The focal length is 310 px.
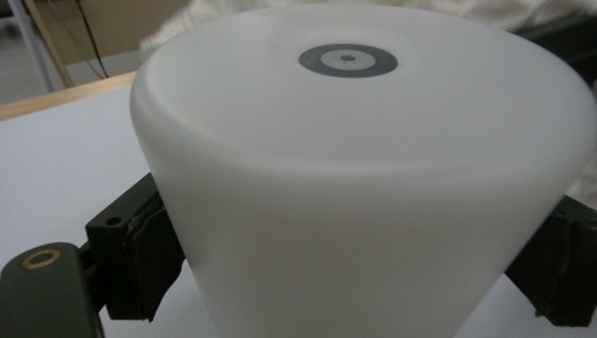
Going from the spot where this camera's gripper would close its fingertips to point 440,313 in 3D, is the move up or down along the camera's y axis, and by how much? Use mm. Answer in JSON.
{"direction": "down", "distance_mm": 27}

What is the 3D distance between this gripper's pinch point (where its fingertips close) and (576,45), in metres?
0.106

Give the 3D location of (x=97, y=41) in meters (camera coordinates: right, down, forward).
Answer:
(-0.872, -0.555, 1.317)

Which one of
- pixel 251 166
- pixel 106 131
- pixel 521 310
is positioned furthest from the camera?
pixel 106 131

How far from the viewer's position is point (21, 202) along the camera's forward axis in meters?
0.216

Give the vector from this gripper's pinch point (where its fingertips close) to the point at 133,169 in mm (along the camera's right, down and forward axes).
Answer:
(-142, -1, 131)

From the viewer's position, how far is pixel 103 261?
0.222 ft

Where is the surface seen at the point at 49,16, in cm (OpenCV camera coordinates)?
(-97.6, -60.0, 119.1)

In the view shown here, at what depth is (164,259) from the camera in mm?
76

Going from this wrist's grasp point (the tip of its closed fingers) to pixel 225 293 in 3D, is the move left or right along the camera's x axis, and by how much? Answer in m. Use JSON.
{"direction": "left", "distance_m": 0.025}

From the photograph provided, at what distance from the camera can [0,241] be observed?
190 millimetres

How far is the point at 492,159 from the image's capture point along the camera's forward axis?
0.044m

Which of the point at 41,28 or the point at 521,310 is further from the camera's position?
the point at 41,28

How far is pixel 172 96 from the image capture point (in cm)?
5.4

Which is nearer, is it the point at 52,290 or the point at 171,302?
the point at 52,290

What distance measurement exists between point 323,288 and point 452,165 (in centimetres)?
2.8

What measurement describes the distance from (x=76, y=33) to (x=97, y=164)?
138.6 cm

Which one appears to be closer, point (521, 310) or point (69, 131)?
point (521, 310)

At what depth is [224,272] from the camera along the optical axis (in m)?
0.059

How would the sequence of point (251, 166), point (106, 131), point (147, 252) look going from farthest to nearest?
1. point (106, 131)
2. point (147, 252)
3. point (251, 166)

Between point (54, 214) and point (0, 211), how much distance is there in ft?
0.125

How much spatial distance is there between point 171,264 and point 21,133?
1.010 feet

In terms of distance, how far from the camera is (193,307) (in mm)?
159

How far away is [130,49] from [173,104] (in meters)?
1.650

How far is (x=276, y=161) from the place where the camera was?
4.3 cm

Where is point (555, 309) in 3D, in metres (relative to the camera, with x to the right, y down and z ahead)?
(0.061, 0.033, 0.072)

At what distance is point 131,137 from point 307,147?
27.9 centimetres
